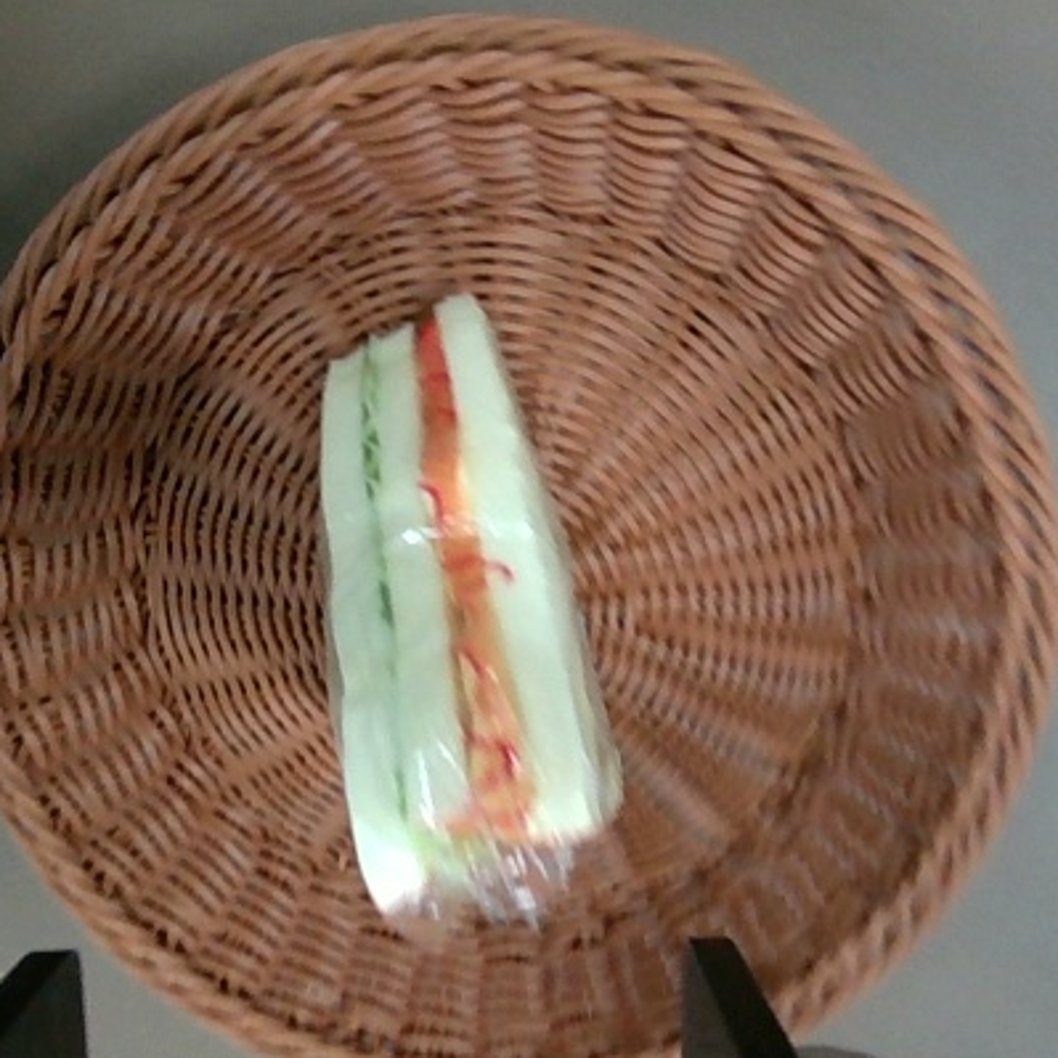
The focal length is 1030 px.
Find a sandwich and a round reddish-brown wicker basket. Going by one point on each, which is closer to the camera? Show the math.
Sandwich: at (460, 629), depth ≈ 21.8 cm
Round reddish-brown wicker basket: at (794, 430), depth ≈ 29.2 cm
Compare the depths: 21.8 < 29.2
Answer: sandwich
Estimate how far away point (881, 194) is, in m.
0.23
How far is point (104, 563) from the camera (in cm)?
30.1
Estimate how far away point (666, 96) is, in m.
0.23
